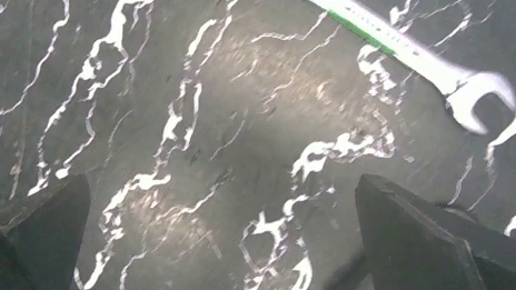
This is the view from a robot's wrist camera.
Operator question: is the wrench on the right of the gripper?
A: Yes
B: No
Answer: A
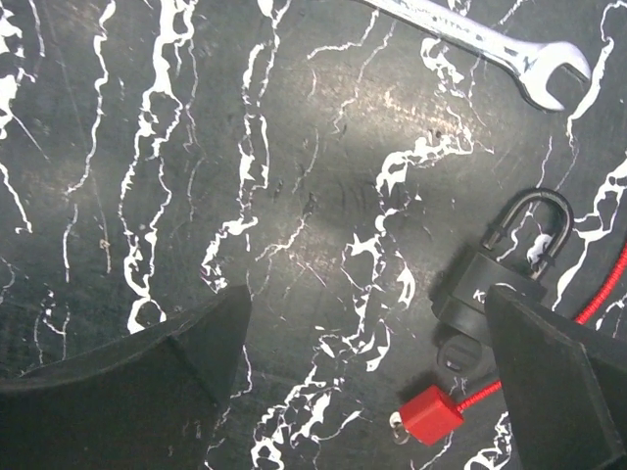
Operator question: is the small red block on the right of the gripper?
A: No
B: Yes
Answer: B
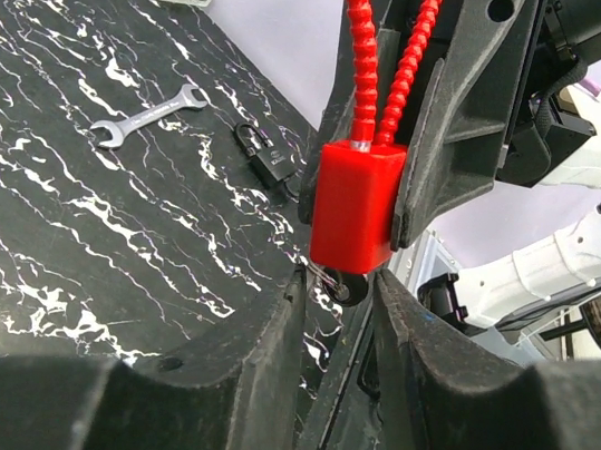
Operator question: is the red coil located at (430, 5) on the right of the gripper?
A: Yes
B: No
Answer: A
